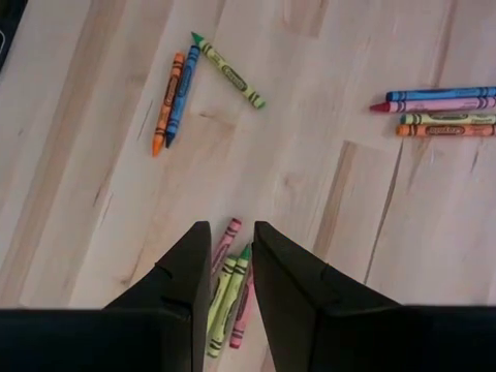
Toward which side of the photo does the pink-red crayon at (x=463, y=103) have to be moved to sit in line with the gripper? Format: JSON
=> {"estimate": "left"}
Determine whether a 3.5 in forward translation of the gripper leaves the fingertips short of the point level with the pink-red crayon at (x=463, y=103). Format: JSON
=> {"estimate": true}
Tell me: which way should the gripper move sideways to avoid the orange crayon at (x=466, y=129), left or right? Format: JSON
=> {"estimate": "left"}
